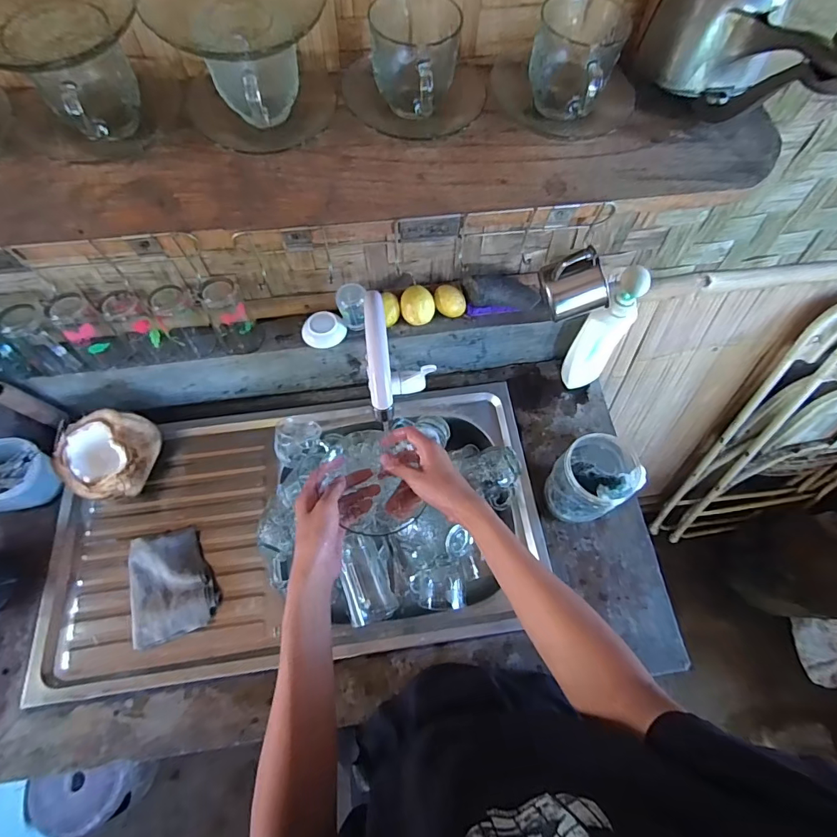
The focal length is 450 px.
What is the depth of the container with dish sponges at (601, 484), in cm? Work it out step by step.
Endpoints: (550, 512), (629, 448)
Real size ≈ 15.2 cm
Size in the image = √((629 − 550)² + (512 − 448)²) = 102 px
Distance = focal length × real size ÷ size in the image = 450 × 15.2 ÷ 102 = 67.1 cm
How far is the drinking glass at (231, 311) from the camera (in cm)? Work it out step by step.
Endpoints: (209, 279), (251, 352)
Real size ≈ 12.8 cm
Size in the image = √((251 − 209)² + (352 − 279)²) = 84 px
Distance = focal length × real size ÷ size in the image = 450 × 12.8 ÷ 84 = 68.6 cm
